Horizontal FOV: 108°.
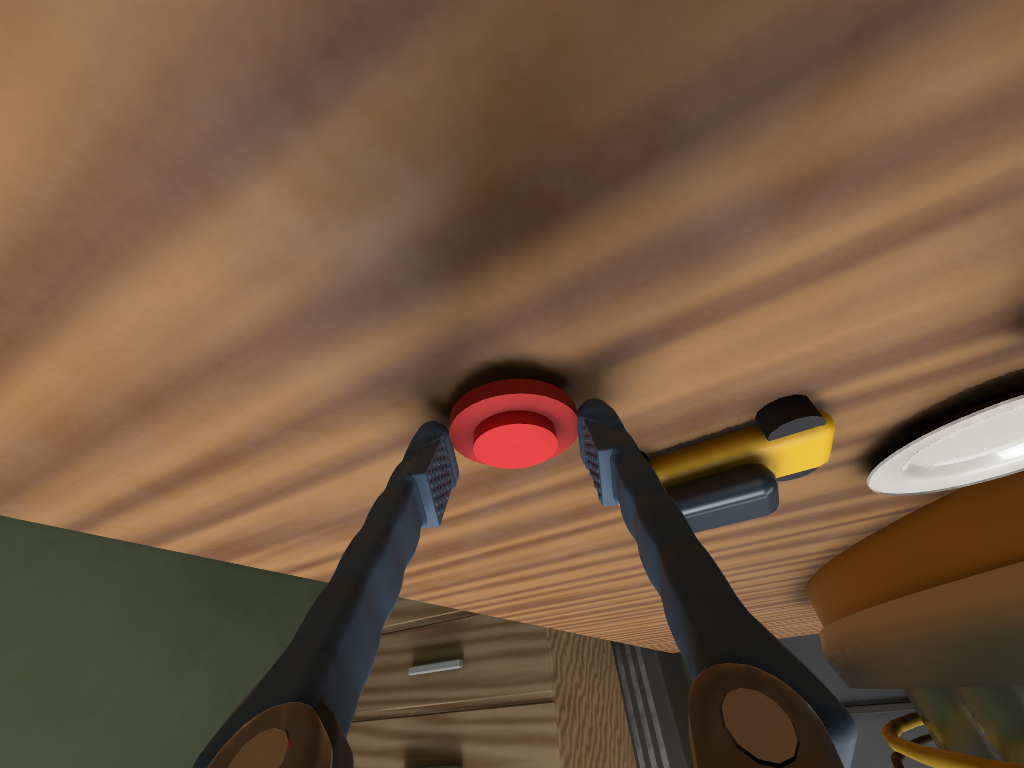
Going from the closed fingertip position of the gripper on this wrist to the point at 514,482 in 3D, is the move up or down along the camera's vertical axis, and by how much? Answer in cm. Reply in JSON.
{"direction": "down", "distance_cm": 3.8}

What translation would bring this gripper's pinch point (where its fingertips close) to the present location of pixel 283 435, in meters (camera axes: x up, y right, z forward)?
(0.002, -0.118, 0.014)

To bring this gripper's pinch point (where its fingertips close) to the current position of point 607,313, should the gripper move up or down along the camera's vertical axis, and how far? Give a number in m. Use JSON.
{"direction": "up", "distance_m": 0.055}

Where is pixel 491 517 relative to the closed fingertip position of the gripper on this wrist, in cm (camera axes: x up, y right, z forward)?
(-7.6, -1.8, 11.6)

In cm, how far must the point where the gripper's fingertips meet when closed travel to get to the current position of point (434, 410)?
4.3

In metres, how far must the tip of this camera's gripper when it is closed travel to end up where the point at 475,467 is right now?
0.064

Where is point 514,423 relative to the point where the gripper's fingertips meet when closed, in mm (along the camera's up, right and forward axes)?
(12, -1, -22)

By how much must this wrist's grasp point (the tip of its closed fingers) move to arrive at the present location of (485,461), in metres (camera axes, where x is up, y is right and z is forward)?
(-0.009, -0.014, 0.000)

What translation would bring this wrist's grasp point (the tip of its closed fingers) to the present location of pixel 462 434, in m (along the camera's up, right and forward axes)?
(0.005, -0.024, -0.006)

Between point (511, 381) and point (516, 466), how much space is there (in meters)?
0.049

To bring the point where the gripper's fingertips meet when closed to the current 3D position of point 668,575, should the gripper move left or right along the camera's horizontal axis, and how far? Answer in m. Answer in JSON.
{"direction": "right", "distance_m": 0.034}

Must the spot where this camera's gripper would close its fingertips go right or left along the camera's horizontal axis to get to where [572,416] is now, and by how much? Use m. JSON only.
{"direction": "right", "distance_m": 0.025}

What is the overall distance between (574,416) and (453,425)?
2.10 inches

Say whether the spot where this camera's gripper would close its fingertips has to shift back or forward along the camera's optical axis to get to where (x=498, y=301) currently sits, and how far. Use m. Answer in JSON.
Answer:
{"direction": "back", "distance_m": 0.038}

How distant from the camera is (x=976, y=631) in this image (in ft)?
0.991

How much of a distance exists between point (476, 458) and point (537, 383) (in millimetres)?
56

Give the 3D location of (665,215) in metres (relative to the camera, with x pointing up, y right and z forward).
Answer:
(0.053, 0.048, 0.117)

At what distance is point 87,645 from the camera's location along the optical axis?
1.724 meters

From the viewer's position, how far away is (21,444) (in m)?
0.178

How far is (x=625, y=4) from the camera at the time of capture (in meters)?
0.080
